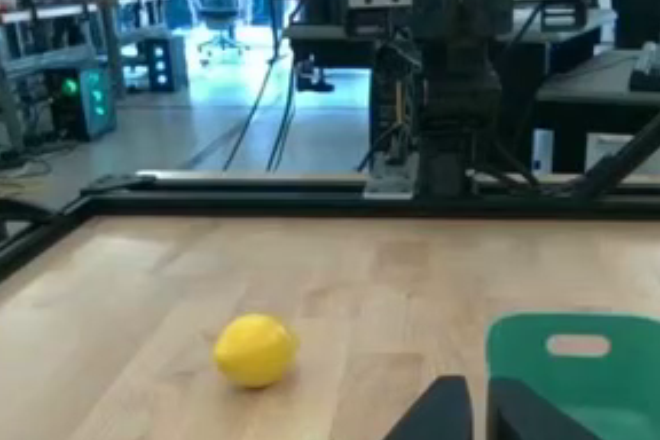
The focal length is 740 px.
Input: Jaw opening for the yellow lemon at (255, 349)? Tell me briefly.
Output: About 43 mm.
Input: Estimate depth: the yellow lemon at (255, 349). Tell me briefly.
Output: Close to 424 mm.
